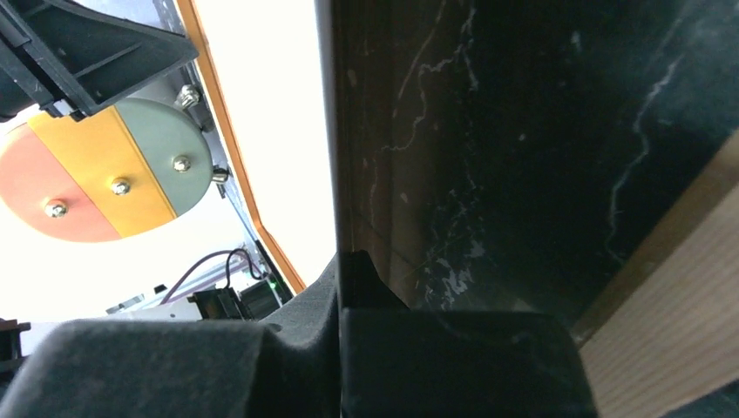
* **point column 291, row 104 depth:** 0.21 meters
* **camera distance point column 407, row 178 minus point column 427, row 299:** -0.03 meters
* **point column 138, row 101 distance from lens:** 0.43 meters
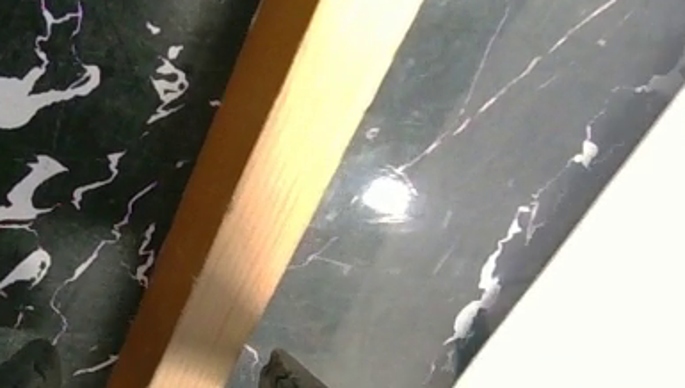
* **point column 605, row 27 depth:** 0.16 meters
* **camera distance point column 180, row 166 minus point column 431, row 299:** -0.04 meters
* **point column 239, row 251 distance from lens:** 0.13 meters
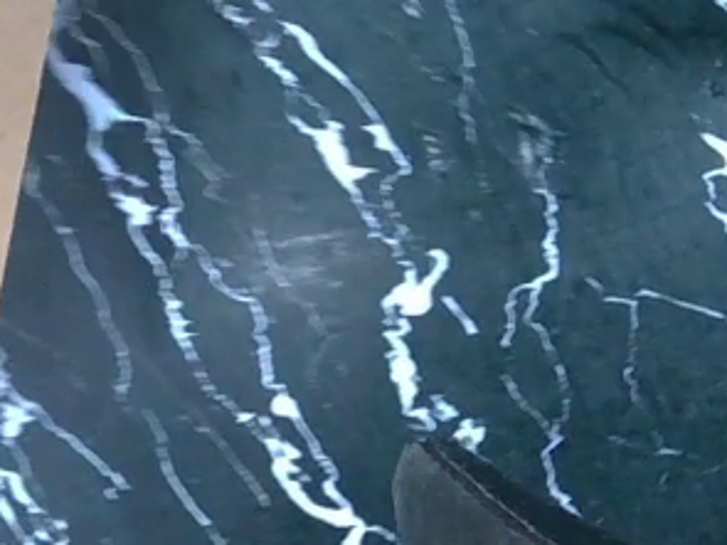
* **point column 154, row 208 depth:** 0.29 meters
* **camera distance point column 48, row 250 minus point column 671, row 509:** 0.05 meters
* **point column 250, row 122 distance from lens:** 0.27 meters
